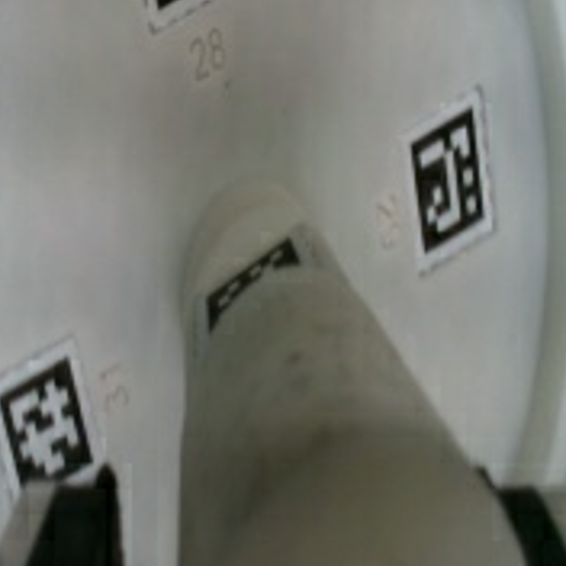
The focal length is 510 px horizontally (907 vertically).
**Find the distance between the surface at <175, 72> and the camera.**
136 millimetres.

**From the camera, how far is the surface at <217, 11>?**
136 millimetres.

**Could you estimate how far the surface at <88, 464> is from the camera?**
147 millimetres.

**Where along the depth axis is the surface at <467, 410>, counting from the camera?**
169 millimetres.

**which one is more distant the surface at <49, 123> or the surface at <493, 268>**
The surface at <493, 268>.

